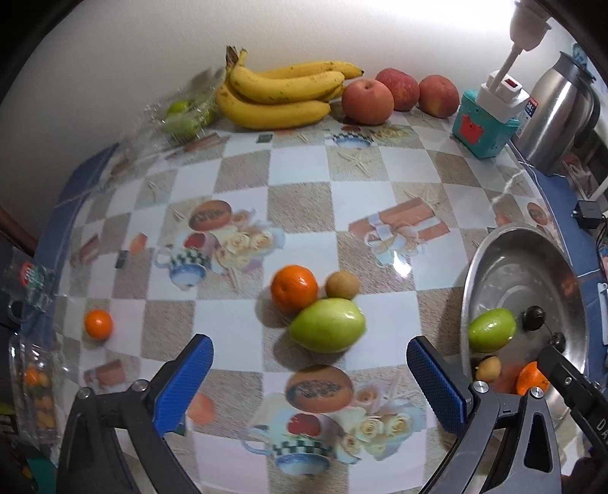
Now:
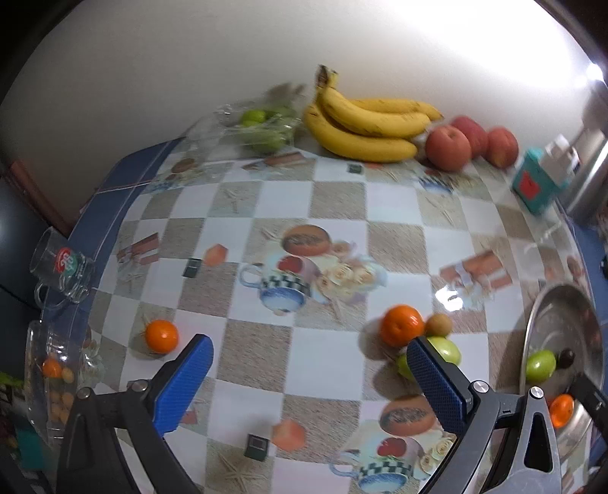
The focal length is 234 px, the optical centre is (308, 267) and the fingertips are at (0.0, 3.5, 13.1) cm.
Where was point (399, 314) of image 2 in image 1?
[284, 275]
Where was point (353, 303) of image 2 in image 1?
[250, 270]
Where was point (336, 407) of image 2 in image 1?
[239, 379]
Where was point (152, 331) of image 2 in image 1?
[90, 321]
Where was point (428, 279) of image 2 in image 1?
[333, 236]
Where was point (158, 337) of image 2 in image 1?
[94, 325]
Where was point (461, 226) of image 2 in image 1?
[379, 176]
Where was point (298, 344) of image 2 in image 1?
[200, 316]
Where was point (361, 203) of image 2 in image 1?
[265, 169]
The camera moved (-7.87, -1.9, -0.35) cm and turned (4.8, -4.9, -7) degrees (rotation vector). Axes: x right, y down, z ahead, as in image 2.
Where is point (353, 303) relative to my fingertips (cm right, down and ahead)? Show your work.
Same point in image 1: (250, 270)
Lens distortion: small
Without the rotation = (250, 270) rotated by (-4.8, 4.9, 7) degrees = (270, 284)
Shift in x = 270 - 353 = -83 px
Pixels from centre = 270 - 308 = -38 px
Depth = (focal length · move right - pixels from centre · move ahead) / shift = (234 · (-7.87) - (-38) · (-0.35)) / (-83) = (-1841.58 - 13.3) / (-83) = -1854.88 / (-83) = 22.3 cm
Right of the camera ≈ 4.5 cm
Down from the camera ≈ 3.5 cm
From the fingertips = (right, down, depth) - fingertips = (4.5, 3.5, 22.3) - (0.0, 3.5, 13.1) = (4.5, 0.0, 9.2) cm
Between the fingers? no
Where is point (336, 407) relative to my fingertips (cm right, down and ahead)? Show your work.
Same point in image 1: (239, 379)
Lens distortion: too large to triangulate
Estimated depth ≈ 17.2 cm
Right of the camera ≈ 2.4 cm
Down from the camera ≈ 11.9 cm
From the fingertips = (right, down, depth) - fingertips = (2.4, 11.9, 17.2) - (0.0, 3.5, 13.1) = (2.4, 8.4, 4.1) cm
Between the fingers? no
